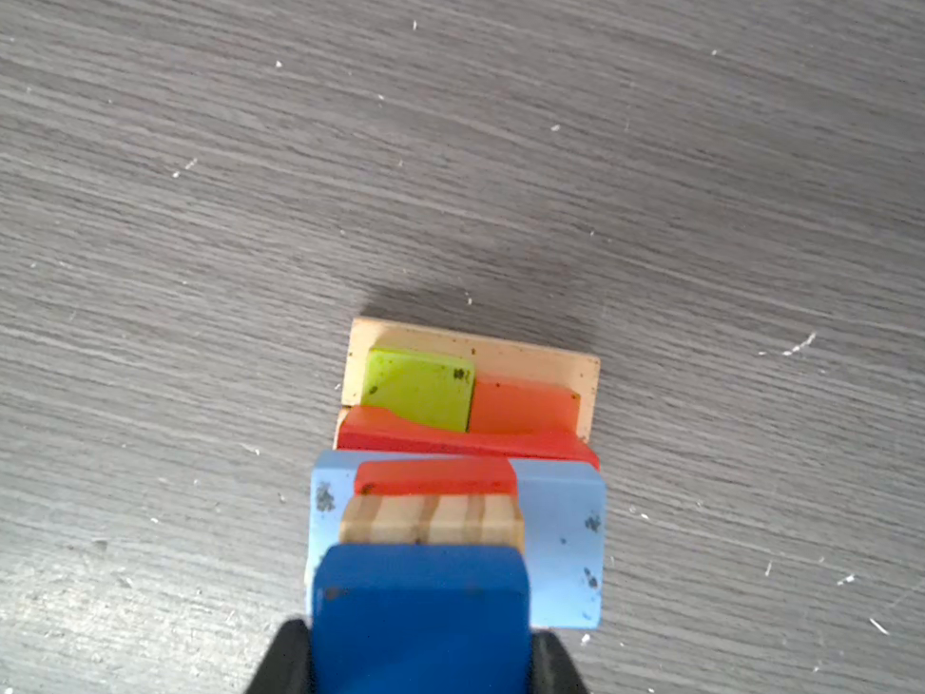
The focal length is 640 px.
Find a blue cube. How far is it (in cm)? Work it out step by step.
Pixel: (418, 609)
Endpoints: (315, 681), (527, 684)
Span in pixels = √((527 − 315)² + (684 − 681)²) = 212 px
Real span ≈ 2.6 cm
Depth = focal length × real span ÷ span in pixels = 640 × 2.6 ÷ 212 = 7.8 cm
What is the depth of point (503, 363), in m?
0.183
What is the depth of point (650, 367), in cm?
20.2
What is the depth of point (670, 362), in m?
0.202
